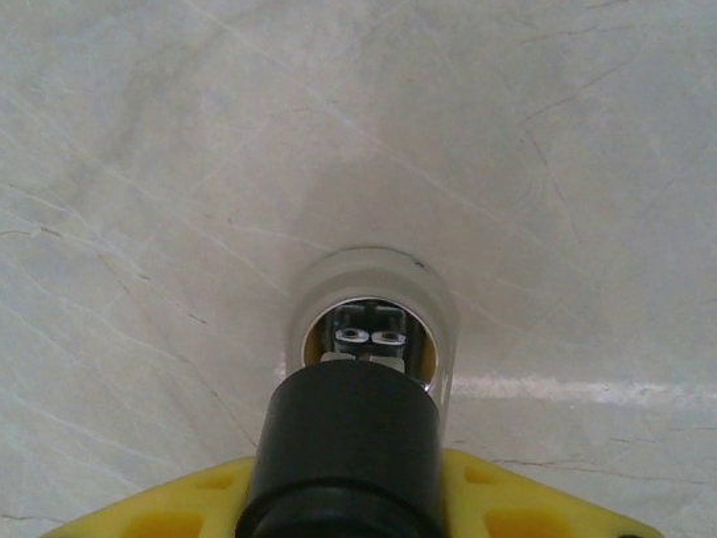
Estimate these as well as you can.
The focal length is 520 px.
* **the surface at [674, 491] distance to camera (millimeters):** 121
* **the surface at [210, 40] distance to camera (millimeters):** 98
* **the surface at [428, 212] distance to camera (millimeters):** 105
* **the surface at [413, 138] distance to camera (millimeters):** 100
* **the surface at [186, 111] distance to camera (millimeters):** 104
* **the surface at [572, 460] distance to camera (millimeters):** 122
